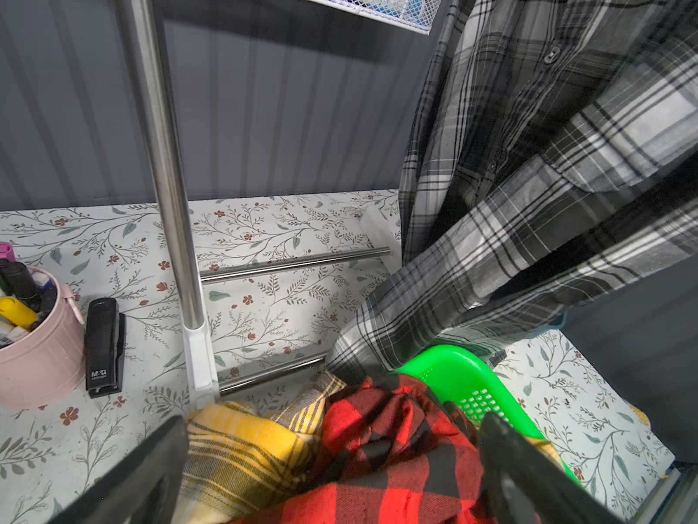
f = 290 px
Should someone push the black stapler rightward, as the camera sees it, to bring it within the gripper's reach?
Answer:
Yes
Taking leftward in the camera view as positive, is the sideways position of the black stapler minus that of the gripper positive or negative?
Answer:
Positive
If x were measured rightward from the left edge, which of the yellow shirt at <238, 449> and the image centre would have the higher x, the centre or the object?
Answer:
The centre
